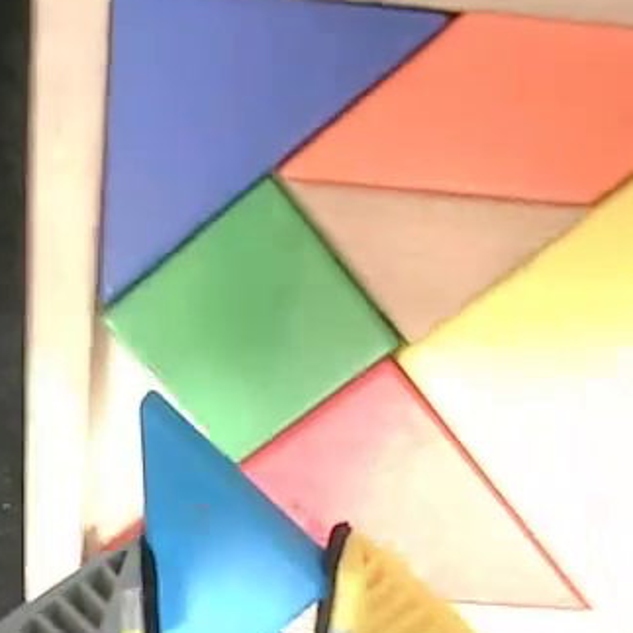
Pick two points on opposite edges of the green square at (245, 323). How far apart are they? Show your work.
True size: about 3.5 cm
Opposite edges: (185, 245), (310, 406)
Size in pixels = sqrt((310 - 185)^2 + (406 - 245)^2) = 204 px
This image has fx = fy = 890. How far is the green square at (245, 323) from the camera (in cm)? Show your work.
Depth = focal length * true size / size in pixels = 890 * 3.5 / 204 = 15.3 cm
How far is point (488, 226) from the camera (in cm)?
14.1
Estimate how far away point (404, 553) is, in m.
0.166
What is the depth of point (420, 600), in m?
0.114
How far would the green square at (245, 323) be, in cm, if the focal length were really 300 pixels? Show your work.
Depth = focal length * true size / size in pixels = 300 * 3.5 / 204 = 5.1 cm
